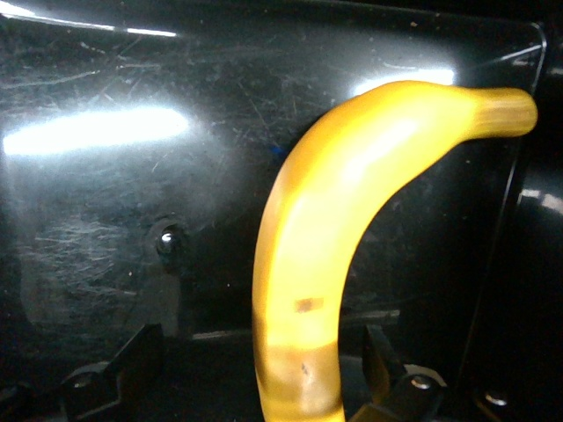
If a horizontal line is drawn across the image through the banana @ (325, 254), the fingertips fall below it.
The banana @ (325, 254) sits 0.07 m from the gripper's fingertips.
